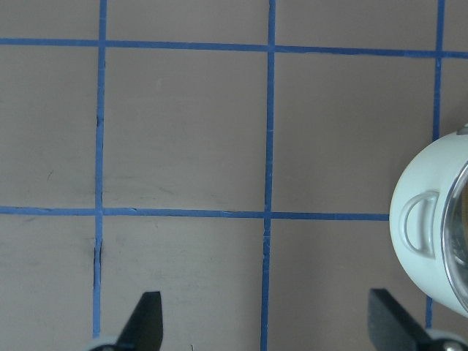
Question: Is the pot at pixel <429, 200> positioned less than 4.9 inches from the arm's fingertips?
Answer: nope

